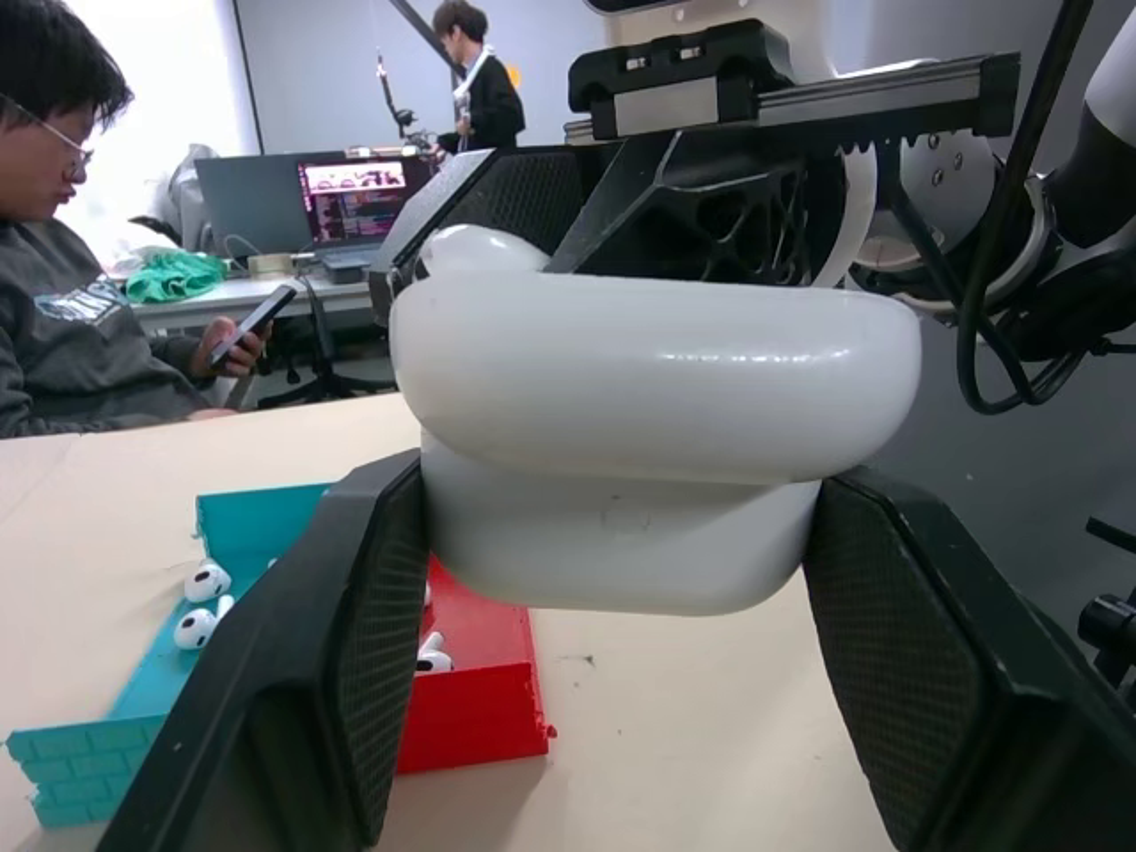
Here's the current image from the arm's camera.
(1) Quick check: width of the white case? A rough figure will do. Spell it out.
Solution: Five centimetres.
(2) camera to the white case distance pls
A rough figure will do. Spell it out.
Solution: Seven centimetres.
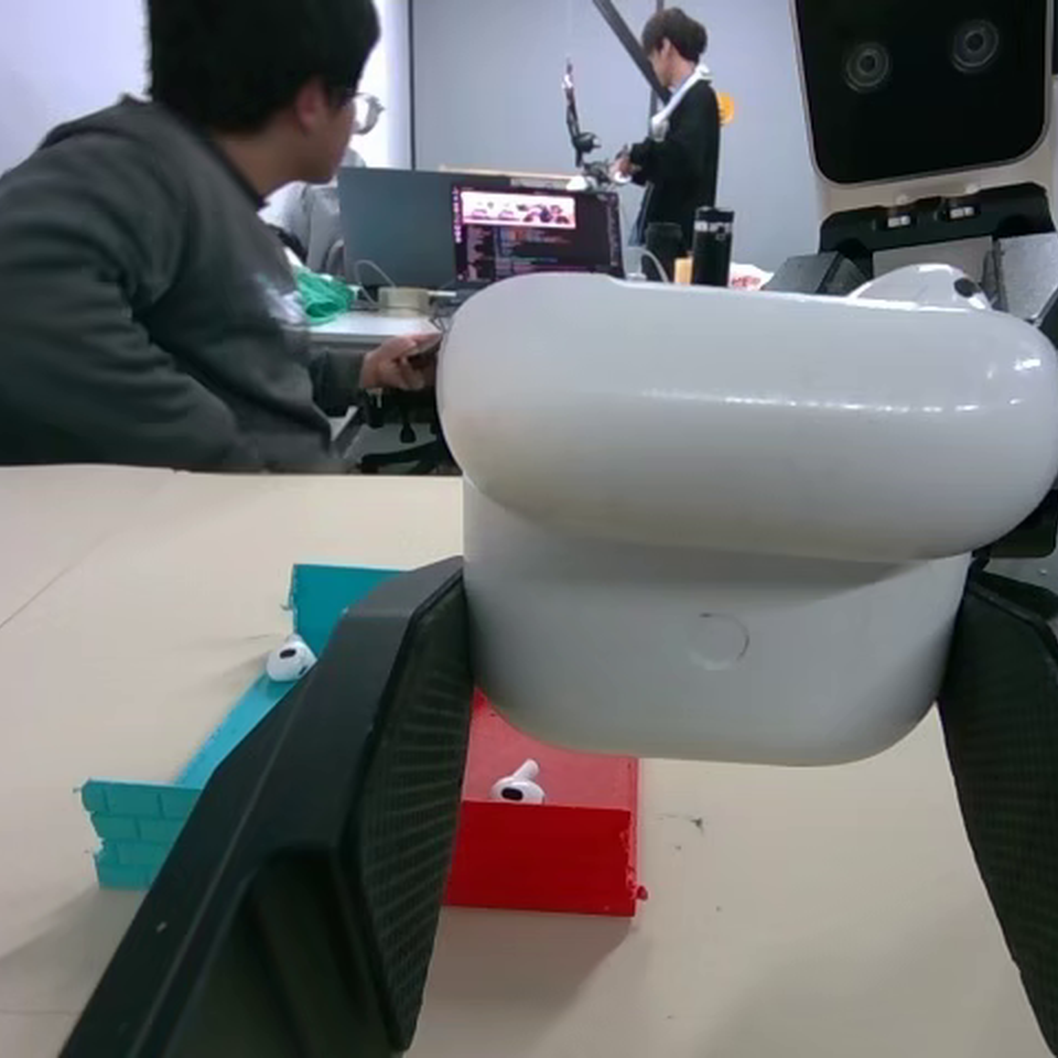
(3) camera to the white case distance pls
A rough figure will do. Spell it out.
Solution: Eight centimetres.
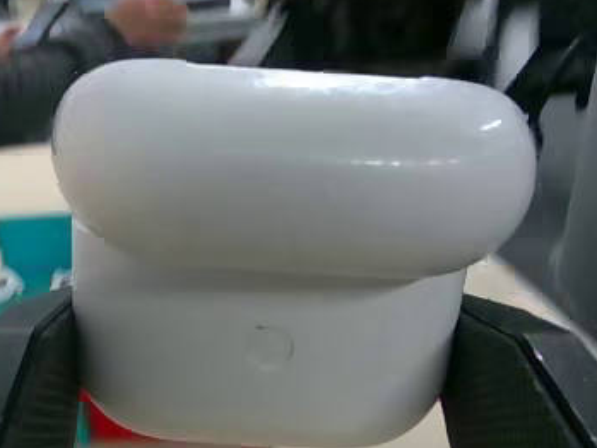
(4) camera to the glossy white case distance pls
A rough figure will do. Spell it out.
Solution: Eight centimetres.
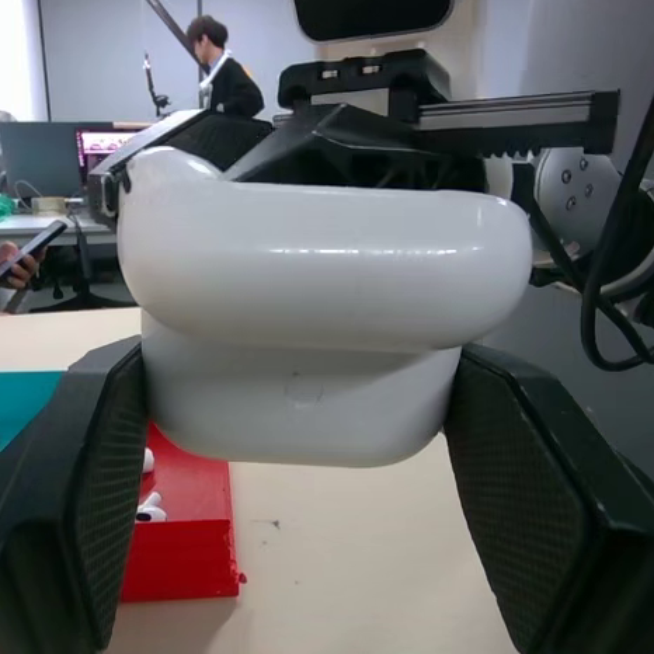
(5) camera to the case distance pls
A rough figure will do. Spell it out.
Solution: Seven centimetres.
